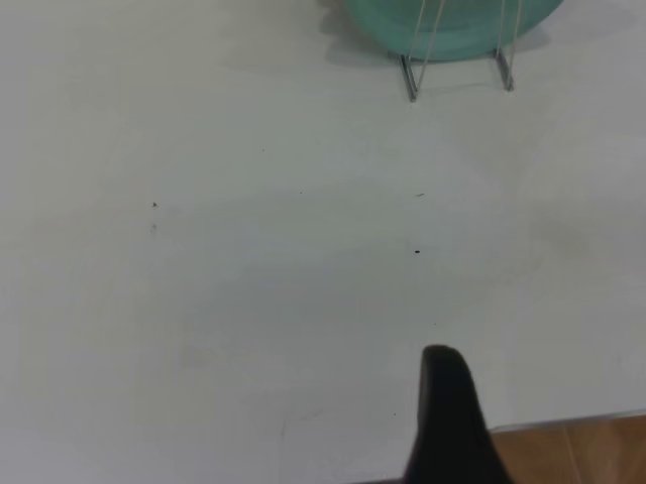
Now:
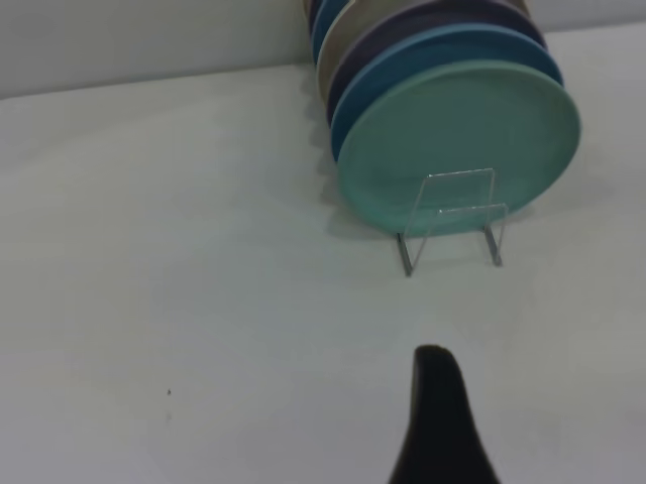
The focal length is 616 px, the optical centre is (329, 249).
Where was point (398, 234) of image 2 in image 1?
[402, 57]
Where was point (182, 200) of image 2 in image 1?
[176, 27]
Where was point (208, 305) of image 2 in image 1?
[200, 123]
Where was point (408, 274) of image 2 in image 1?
[412, 100]
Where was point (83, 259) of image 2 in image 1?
[70, 79]
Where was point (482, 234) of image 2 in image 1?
[494, 61]
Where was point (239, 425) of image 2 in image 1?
[229, 234]
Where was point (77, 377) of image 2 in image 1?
[59, 187]
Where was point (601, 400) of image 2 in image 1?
[614, 216]
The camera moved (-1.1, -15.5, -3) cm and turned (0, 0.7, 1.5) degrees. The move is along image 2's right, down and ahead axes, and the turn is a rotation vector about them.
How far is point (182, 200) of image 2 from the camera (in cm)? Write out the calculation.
Same point in image 1: (176, 27)
Lens distortion: small
With the camera's turn undone = (176, 27) rotated by (0, -0.7, -1.5) degrees = (162, 30)
Parallax in y = 30 − 200 = -170 px
Pixels from centre = 30 − 249 = -219 px
Depth = (focal length × move down − pixels from centre × move ahead) / parallax = (616 × (-15.5) − (-219) × (-3)) / (-170) = (-9548 − 657) / (-170) = -10205 / (-170) = 60.0 cm
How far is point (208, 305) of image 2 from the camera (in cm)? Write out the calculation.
Same point in image 1: (200, 123)
Lens distortion: small
With the camera's turn undone = (200, 123) rotated by (0, -0.7, -1.5) degrees = (189, 126)
Parallax in y = 126 − 305 = -179 px
Pixels from centre = 126 − 249 = -123 px
Depth = (focal length × move down − pixels from centre × move ahead) / parallax = (616 × (-15.5) − (-123) × (-3)) / (-179) = (-9548 − 369) / (-179) = -9917 / (-179) = 55.4 cm
